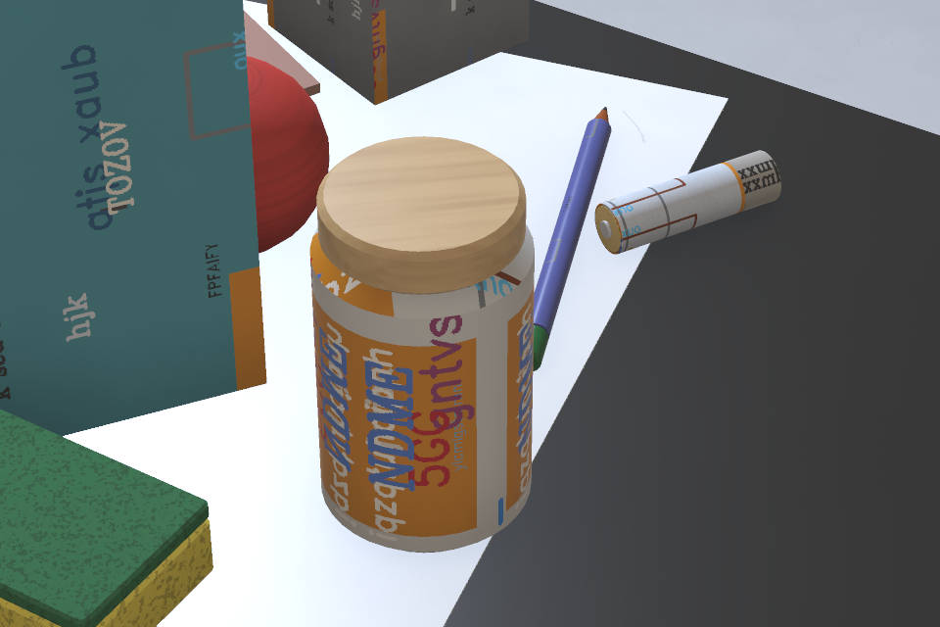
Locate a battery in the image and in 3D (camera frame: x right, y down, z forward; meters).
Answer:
(687, 202), at (0.074, -0.038, 0.949)

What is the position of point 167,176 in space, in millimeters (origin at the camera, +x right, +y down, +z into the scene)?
(-90, -41, 834)

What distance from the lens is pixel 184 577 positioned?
0.81 m

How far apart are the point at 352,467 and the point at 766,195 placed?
0.22m

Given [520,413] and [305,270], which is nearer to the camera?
[520,413]

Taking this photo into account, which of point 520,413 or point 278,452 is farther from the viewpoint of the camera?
point 278,452

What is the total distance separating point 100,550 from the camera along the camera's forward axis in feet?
2.61

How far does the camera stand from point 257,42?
1.05 meters

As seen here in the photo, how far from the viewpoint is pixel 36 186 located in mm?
817

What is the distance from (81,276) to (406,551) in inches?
5.08

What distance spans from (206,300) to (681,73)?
0.824 ft

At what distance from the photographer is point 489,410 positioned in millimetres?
801

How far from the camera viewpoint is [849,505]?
85.3cm

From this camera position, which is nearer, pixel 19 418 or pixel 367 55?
pixel 19 418

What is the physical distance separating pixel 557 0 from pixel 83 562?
186.0 centimetres

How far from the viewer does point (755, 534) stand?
0.84m

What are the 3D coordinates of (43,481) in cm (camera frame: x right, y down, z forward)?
(-12.5, 4.9, 81.9)

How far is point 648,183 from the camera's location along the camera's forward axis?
984 millimetres
